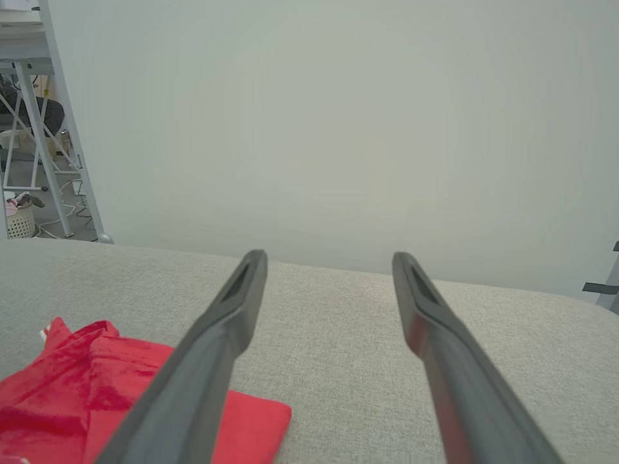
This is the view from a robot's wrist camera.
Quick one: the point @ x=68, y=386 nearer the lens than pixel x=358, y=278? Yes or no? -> Yes
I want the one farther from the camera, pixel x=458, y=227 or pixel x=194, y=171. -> pixel x=194, y=171
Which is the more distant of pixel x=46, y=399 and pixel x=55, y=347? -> pixel x=55, y=347
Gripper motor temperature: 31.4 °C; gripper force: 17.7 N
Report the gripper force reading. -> The gripper force is 17.7 N.
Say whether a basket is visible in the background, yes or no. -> Yes, a pale basket is visible in the background at the left.
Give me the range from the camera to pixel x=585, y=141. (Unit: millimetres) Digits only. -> 495
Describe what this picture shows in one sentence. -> Two gray gripper fingers reach over a light gray, textured surface with a crumpled red cloth on the left, in front of a plain pale panel.
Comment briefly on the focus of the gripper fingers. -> Slightly blurry, out of focus.
